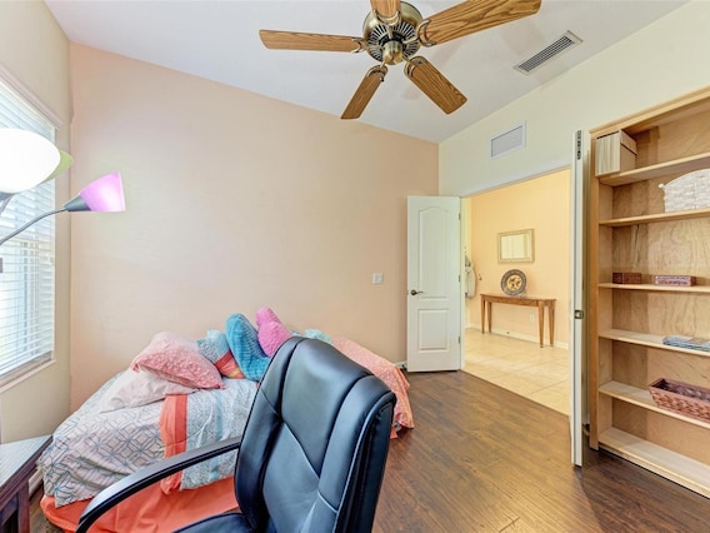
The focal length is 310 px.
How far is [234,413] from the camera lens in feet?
5.97

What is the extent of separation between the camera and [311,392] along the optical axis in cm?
88

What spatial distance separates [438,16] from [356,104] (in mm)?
811

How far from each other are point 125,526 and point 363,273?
2.64 metres

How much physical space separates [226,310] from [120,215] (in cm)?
113

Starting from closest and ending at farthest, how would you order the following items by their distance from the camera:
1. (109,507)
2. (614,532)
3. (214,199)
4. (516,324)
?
(109,507) → (614,532) → (214,199) → (516,324)

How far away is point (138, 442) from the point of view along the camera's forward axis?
164 cm

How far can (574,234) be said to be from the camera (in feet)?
6.43

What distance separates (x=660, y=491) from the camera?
5.52ft

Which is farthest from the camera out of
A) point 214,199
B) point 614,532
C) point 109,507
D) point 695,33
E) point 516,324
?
point 516,324

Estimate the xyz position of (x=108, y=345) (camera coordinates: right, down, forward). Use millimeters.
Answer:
(-1933, 624, 2569)

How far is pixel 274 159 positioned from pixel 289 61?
887 mm

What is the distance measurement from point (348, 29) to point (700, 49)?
7.11 feet

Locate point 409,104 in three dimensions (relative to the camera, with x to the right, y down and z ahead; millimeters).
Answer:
(549, -1608, 3085)

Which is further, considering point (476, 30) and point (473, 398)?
point (473, 398)

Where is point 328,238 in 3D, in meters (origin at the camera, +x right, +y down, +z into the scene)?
(-0.28, -0.31, 3.42)

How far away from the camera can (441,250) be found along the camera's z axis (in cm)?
375

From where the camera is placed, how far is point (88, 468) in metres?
1.57

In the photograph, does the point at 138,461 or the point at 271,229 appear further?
the point at 271,229

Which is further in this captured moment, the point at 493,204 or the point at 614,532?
the point at 493,204

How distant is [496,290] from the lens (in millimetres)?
5765

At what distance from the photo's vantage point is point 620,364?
217 cm

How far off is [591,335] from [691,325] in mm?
528
